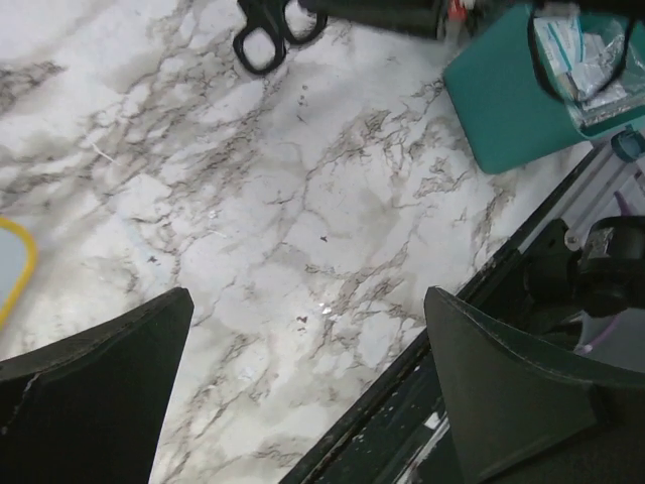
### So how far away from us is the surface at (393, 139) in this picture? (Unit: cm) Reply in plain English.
The surface at (393, 139) has a depth from the camera of 43.6 centimetres.

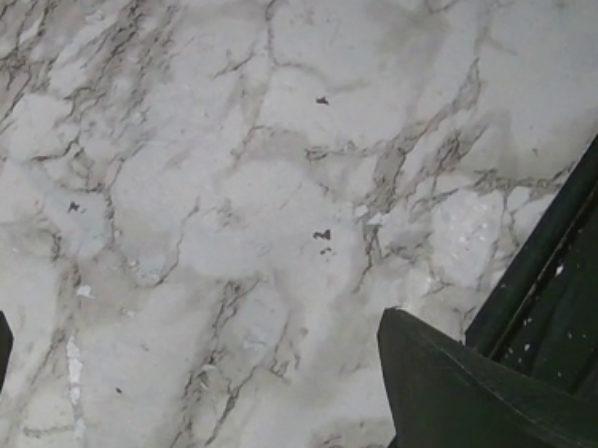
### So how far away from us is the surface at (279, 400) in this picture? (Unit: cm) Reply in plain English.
The surface at (279, 400) has a depth from the camera of 32.5 centimetres.

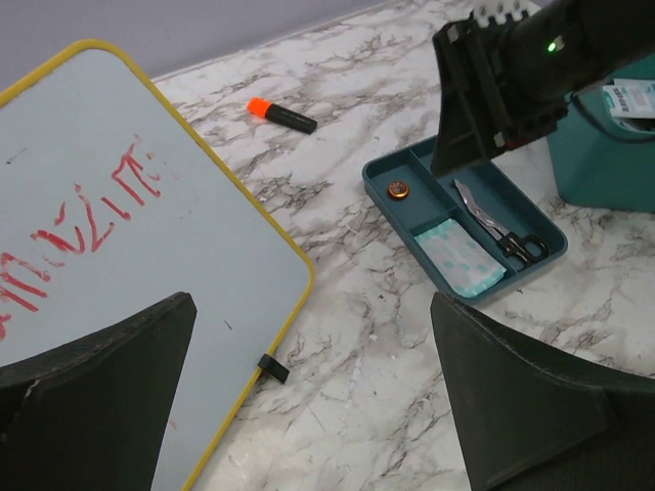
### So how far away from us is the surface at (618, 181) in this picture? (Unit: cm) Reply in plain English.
The surface at (618, 181) has a depth from the camera of 44.9 centimetres.

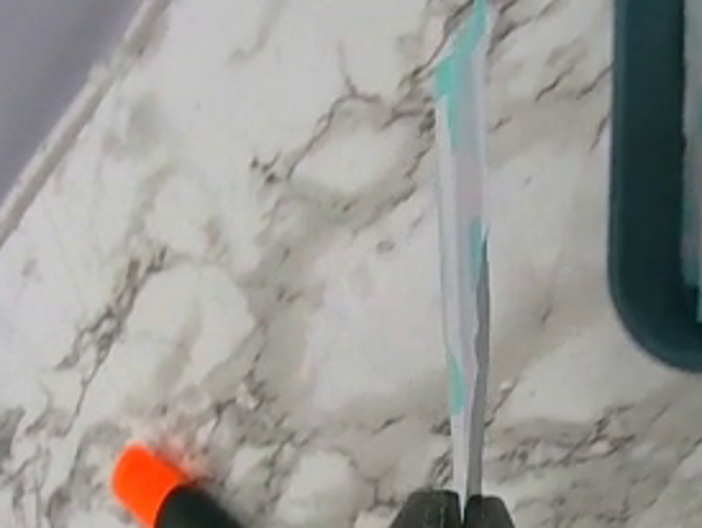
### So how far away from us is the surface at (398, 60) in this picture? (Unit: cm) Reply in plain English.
The surface at (398, 60) has a depth from the camera of 31.8 centimetres.

